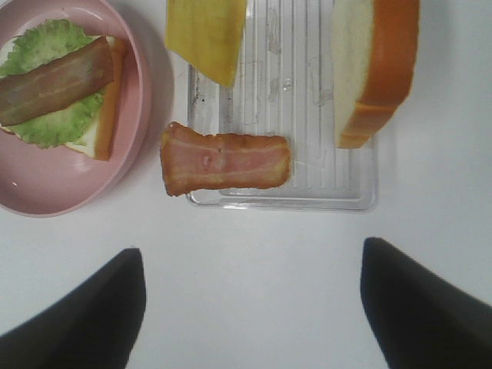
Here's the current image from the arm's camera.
- Suppose a check flags an error unless the bread slice located at [374, 34] sits left of the gripper from the camera's view. Would the check pass? Answer in JSON.
- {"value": "no"}
- Rotate this image 180 degrees: would the bread slice located at [374, 34] then appear higher than the bacon strip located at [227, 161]? Answer in JSON.
- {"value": "no"}
- Suppose the bread slice located at [374, 34] is to be moved into the bacon strip's column of the photo. Is the needed shift toward the right? Answer in JSON.
- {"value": "no"}
- Sliding the camera sideways to centre the pink plate located at [48, 182], which way should it move, right or left? Answer in JSON.
- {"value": "left"}
- Going from the top of the image toward the bottom, which do you get to later: the bacon strip or the bread slice located at [374, 34]? Answer in JSON.
- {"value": "the bacon strip"}
- If this were one lens of a stereo pair, which would show the smaller disparity between left and right images: the bread slice located at [374, 34] or the bacon strip? Answer in JSON.
- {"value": "the bacon strip"}
